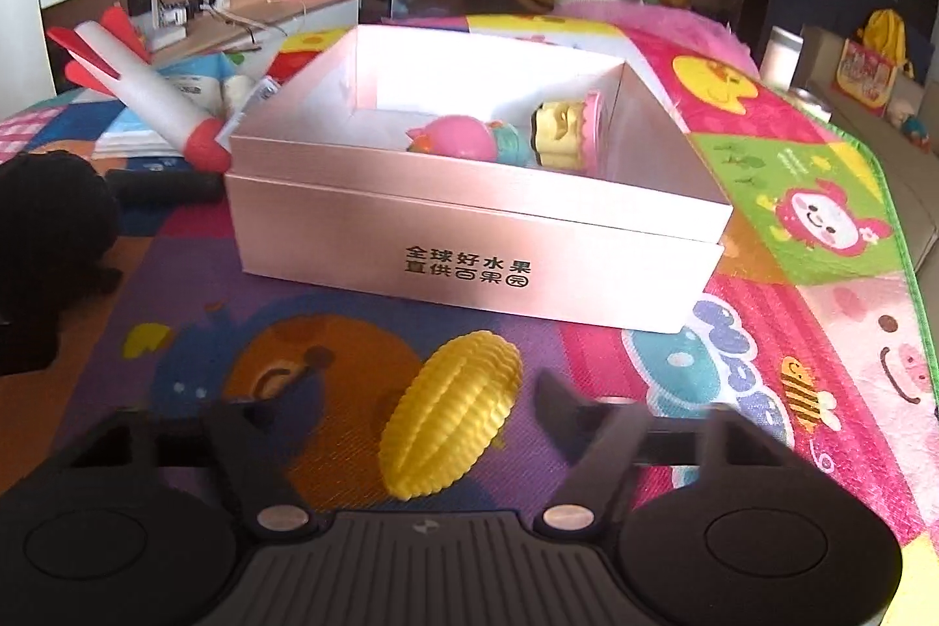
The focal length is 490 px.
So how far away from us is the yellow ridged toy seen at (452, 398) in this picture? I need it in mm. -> 136 mm, roughly.
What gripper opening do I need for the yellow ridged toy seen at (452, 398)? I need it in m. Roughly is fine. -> Best guess: 0.03 m.
